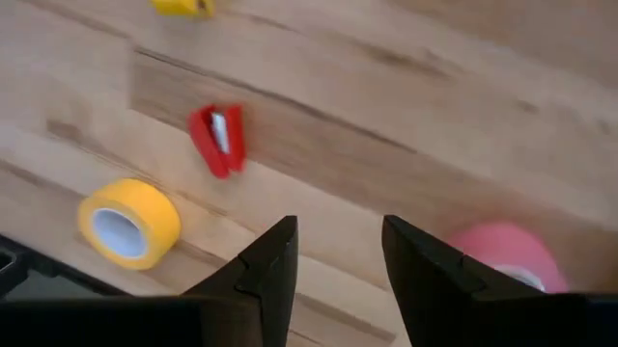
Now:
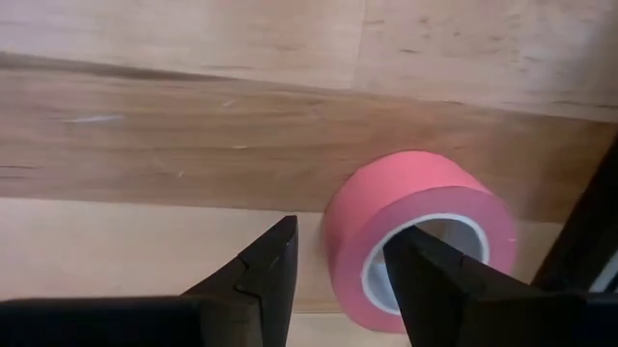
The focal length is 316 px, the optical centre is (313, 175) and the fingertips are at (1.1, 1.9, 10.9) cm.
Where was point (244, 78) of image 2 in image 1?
[435, 156]
